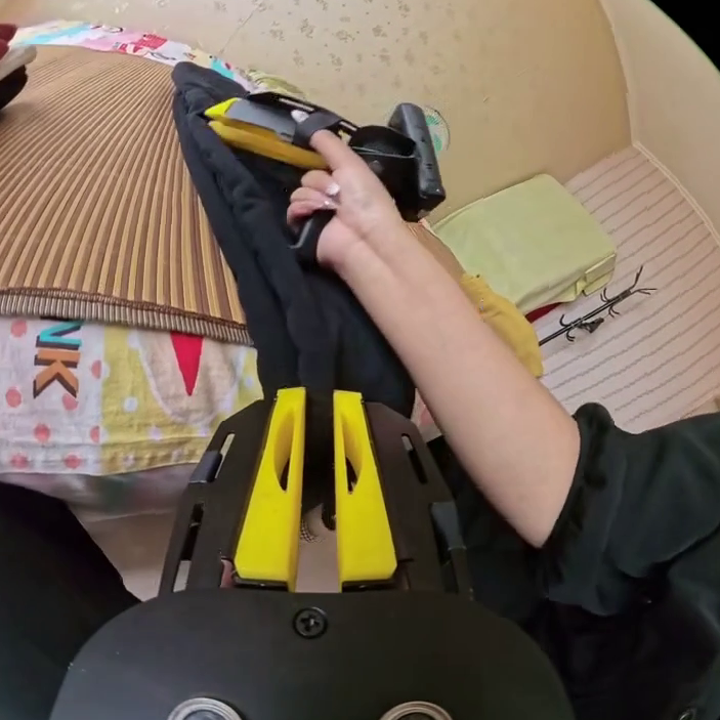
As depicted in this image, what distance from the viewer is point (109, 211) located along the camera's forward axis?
143 millimetres

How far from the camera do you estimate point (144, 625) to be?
3.0 cm

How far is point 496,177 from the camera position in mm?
1945

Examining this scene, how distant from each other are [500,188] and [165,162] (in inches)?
101.51

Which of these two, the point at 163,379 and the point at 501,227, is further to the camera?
the point at 501,227

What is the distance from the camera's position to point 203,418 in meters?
0.154

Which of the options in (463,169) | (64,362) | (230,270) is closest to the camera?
(64,362)

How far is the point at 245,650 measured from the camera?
0.032 m

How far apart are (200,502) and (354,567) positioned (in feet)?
0.148

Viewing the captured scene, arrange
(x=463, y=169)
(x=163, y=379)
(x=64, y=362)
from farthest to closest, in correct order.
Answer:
1. (x=463, y=169)
2. (x=163, y=379)
3. (x=64, y=362)

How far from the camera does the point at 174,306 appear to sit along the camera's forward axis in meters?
0.150

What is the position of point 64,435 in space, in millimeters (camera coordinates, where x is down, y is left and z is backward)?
(32, 146, -92)

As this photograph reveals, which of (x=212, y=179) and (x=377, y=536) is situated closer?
(x=377, y=536)

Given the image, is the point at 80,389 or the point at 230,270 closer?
the point at 80,389

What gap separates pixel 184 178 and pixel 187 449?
264 mm

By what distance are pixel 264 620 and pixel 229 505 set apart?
34mm

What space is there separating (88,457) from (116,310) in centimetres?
8.0

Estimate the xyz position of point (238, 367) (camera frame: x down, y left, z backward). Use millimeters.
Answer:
(3, 78, -176)

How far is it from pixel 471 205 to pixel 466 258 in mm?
503

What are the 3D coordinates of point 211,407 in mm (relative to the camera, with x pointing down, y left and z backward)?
(27, 89, -158)

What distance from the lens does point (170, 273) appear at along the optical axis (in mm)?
160

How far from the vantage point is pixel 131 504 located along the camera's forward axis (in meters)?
0.157

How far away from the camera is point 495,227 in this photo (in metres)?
2.044
